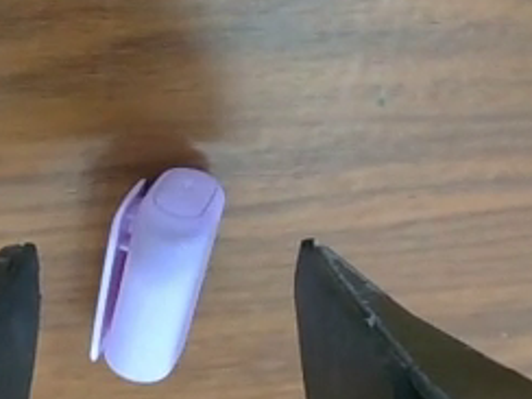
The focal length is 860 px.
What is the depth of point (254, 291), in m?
0.196
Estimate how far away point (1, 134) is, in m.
0.162
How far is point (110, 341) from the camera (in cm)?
17.3
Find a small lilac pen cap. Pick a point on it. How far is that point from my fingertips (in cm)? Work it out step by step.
Where the fingertips would meet: pixel (163, 258), depth ≈ 14.9 cm
Small lilac pen cap: pixel (162, 238), depth ≈ 15.8 cm
Ahead = object depth - fingertip depth = 15.8 - 14.9 = 0.9 cm
Right of the fingertips ≈ 0.0 cm
Down from the fingertips ≈ -0.3 cm
Straight-line distance = sqrt(ahead^2 + right^2 + down^2) = sqrt(0.9^2 + 0.0^2 + (-0.3)^2) = 0.9 cm
